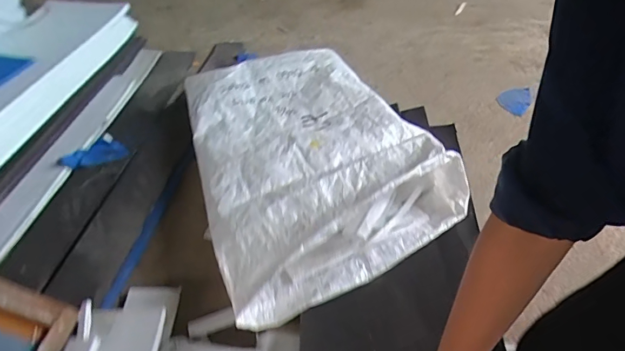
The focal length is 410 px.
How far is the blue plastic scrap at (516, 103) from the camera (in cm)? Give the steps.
Edge pixels: (496, 100), (532, 100)
True size ~ 10.6 cm
Size in the image = 532 - 496 = 36 px
Distance from the camera = focal length * true size / size in the image = 410 * 10.6 / 36 = 120.7 cm
